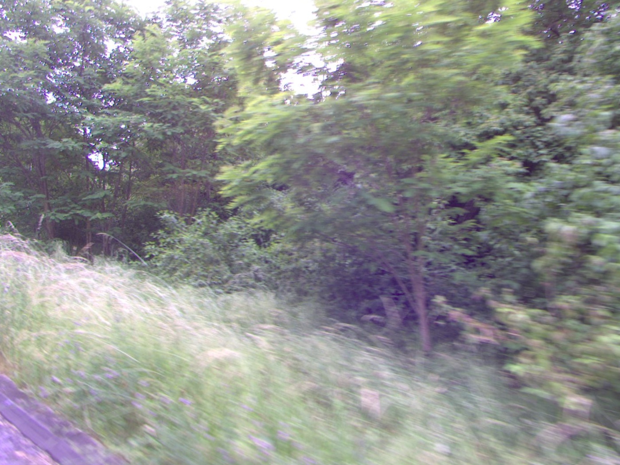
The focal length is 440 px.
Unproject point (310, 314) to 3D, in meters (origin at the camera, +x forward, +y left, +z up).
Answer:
(5.71, -0.01, -1.04)

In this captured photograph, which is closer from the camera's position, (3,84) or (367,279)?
(367,279)

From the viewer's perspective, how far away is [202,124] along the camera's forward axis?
347 inches

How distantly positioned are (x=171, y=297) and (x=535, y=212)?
4.49 m

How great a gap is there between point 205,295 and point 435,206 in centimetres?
336

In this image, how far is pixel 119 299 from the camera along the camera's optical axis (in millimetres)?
5646

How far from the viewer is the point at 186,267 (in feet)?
23.1

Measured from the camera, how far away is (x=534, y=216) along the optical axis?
4389 mm

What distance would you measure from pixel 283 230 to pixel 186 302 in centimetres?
173

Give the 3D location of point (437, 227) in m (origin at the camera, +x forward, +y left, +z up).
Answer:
(6.57, -1.96, 0.07)

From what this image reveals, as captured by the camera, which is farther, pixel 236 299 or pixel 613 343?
pixel 236 299

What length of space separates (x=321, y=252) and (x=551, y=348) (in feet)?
10.4

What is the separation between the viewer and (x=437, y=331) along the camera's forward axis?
222 inches

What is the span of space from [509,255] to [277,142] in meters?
3.50

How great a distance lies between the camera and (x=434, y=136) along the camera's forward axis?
3.47 m

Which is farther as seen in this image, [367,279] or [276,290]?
[276,290]

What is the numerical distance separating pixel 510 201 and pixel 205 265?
16.1 feet

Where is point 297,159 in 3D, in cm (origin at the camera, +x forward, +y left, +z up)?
(442, 12, 70)

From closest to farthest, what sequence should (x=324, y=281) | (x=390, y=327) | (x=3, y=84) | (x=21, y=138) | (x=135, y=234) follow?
(x=390, y=327) < (x=324, y=281) < (x=3, y=84) < (x=21, y=138) < (x=135, y=234)

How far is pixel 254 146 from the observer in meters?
4.84

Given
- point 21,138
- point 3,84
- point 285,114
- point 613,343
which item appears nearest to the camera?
point 613,343

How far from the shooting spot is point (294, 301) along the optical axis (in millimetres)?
6886

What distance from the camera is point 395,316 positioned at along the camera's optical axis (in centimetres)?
643
